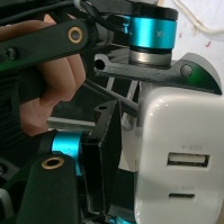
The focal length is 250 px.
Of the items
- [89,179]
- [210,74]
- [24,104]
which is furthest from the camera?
[24,104]

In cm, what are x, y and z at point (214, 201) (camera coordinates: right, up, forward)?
(2.7, -2.4, 6.3)

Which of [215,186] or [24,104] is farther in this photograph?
[24,104]

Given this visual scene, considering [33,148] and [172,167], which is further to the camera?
[33,148]

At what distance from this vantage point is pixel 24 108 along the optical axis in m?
0.133

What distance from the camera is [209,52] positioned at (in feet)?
1.158

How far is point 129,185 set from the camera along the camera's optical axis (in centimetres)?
8.9

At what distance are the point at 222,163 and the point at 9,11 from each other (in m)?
0.075

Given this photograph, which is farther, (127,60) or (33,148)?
(33,148)

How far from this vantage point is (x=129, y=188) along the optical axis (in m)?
0.087

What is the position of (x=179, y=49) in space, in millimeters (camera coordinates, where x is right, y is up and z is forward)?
(126, 115, 439)

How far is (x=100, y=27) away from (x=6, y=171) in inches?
2.48

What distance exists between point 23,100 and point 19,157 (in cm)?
3.8

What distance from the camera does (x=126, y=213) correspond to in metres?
0.080

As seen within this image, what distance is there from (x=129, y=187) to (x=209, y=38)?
1.103 feet

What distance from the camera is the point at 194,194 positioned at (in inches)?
2.47

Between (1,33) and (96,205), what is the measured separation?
2.72 inches

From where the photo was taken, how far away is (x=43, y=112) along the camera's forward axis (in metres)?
0.156

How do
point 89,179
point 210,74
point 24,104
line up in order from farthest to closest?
point 24,104, point 89,179, point 210,74

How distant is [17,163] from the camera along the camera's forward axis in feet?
0.305

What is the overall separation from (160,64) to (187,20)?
0.412 m

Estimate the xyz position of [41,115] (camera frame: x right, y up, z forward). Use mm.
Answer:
(-41, -2, 153)

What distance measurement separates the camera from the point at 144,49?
0.065m
